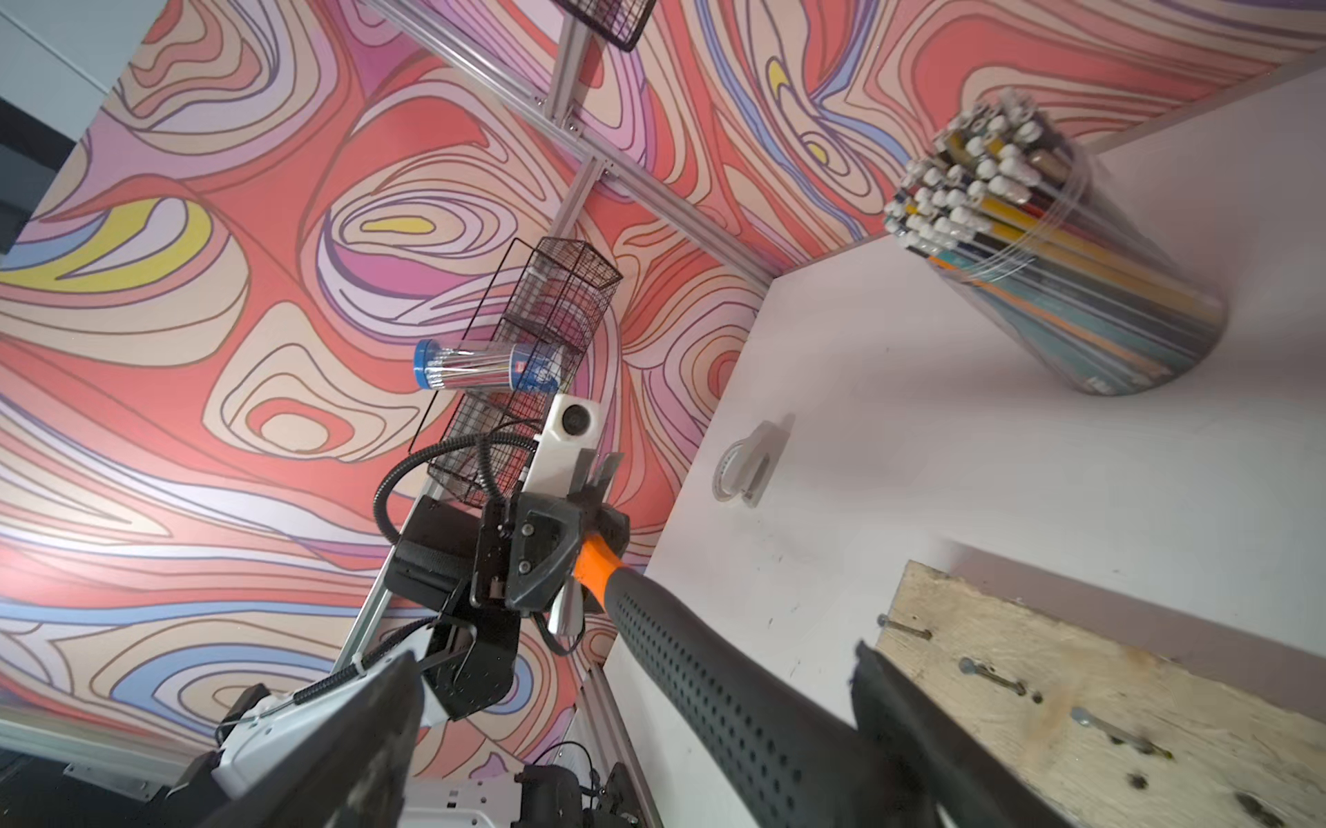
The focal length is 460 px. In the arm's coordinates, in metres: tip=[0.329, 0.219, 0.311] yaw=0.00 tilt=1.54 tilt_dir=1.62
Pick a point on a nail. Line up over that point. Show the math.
Nail: pixel (1121, 737)
Where the gripper would land: (687, 698)
Offset right in the picture ≈ 0.017 m
Offset up in the picture ≈ 0.059 m (measured parallel to the ground, though from here the point appears below the landing spot)
Picture right, in the arm's axes = (cos(yaw), sin(yaw)) = (cos(0.00), sin(0.00)) = (1.000, 0.000)
Picture up, in the arm's axes = (-sin(yaw), cos(yaw)) = (0.000, 1.000)
Move = offset right × picture right + offset up × picture up = 0.017 × (1.000, 0.000) + 0.059 × (0.000, 1.000) = (0.017, 0.059) m
Target = tip + move = (0.329, 0.219) + (0.017, 0.059) = (0.346, 0.278) m
Distance to move = √(0.017² + 0.059²) = 0.061 m
Lined up before the move (within 0.02 m)? 0.061 ≥ 0.02, so no
